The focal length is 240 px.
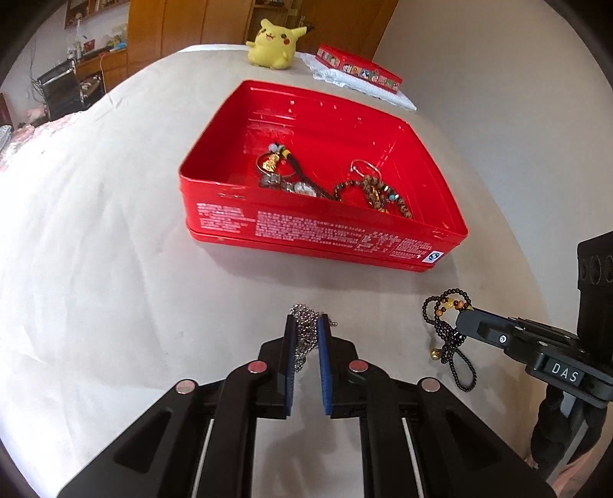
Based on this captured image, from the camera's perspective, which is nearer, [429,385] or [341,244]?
[429,385]

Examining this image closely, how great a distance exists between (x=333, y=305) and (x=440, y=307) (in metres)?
0.092

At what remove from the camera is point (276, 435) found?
0.123m

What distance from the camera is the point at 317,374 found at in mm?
153

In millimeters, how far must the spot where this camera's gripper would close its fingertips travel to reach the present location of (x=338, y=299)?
64

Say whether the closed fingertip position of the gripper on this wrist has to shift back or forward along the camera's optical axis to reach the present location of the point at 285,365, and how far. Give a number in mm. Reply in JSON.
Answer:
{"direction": "back", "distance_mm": 50}

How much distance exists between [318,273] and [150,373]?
15.4 cm

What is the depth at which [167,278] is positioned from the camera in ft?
0.519

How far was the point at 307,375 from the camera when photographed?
151 millimetres

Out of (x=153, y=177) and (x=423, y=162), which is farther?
(x=423, y=162)

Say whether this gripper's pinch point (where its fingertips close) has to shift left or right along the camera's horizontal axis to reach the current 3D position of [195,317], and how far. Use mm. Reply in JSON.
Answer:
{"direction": "left", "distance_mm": 79}

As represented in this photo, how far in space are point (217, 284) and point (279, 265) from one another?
5.3cm

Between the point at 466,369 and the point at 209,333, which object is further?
the point at 466,369

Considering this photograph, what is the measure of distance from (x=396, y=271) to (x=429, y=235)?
0.186 feet

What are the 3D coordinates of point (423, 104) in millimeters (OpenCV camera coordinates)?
(818, -1098, 1231)

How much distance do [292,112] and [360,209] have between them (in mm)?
231

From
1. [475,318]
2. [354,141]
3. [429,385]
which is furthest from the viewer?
[354,141]

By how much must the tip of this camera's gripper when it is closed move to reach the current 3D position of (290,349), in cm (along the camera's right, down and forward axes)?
(-0.6, 0.1, -4.0)

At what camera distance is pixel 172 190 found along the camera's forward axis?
7.87 inches

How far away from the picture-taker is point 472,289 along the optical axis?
0.243 metres

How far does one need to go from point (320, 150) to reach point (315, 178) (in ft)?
0.217

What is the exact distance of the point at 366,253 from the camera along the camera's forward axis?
0.198 m

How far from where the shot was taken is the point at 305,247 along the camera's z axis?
0.626 ft

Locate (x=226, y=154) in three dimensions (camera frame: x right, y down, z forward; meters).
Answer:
(-0.091, -0.120, 0.235)

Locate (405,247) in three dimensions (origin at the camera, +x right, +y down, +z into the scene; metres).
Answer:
(0.086, -0.012, 0.191)

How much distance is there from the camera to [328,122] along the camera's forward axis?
30.3 cm

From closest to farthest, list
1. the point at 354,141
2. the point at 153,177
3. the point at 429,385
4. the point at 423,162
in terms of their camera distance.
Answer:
the point at 429,385
the point at 153,177
the point at 423,162
the point at 354,141
